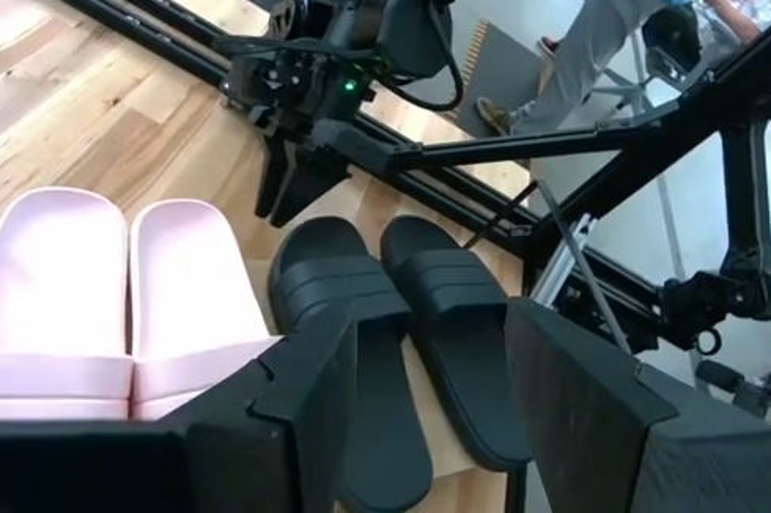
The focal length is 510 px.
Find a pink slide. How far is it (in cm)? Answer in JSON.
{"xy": [200, 332], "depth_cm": 34.9}
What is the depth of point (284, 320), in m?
0.395
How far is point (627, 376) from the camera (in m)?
0.070
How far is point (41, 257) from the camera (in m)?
0.327
